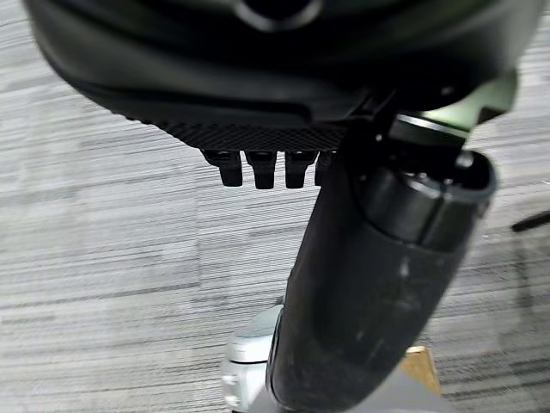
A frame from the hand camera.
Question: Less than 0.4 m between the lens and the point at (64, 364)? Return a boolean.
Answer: False

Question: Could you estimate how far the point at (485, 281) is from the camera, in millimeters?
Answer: 594 mm.

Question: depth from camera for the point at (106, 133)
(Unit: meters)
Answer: 0.735 m.

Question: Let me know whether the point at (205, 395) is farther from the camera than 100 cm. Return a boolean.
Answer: False

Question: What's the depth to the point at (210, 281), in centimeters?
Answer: 61.6 cm.

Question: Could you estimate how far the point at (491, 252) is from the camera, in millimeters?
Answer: 609 mm.

